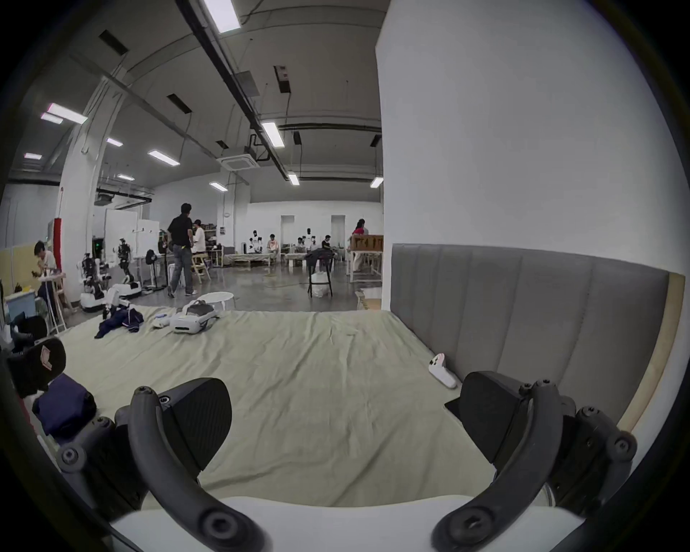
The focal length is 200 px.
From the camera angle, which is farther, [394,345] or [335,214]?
[335,214]

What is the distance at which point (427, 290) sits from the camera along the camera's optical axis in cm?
68.4

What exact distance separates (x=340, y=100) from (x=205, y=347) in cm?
601.4

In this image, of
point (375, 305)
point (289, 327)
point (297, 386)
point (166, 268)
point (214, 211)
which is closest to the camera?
point (297, 386)

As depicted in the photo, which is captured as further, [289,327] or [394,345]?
[289,327]

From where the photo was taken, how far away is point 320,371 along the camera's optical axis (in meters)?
0.553

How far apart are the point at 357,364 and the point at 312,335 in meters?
0.259

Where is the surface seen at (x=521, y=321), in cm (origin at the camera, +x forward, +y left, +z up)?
(29.1, -34.0, -8.6)

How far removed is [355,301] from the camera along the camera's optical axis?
3.058 m

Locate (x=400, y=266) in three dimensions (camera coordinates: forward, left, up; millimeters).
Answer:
(950, -267, 47)

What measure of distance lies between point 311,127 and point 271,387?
5.207 meters

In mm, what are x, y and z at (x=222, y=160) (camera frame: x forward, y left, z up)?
(4328, 3317, 3170)

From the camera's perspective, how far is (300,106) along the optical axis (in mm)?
4141

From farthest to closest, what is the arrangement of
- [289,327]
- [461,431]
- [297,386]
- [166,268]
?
[166,268] → [289,327] → [297,386] → [461,431]

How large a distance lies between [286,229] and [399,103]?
6052mm

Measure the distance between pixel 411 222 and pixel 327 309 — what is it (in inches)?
76.15

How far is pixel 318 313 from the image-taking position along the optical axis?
105.7cm

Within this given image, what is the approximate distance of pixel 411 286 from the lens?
83.1cm

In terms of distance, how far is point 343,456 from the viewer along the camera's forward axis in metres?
0.272

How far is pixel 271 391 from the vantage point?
445 millimetres

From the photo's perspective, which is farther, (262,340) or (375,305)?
(375,305)

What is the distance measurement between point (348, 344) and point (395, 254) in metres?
0.524

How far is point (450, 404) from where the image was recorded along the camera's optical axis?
380 millimetres
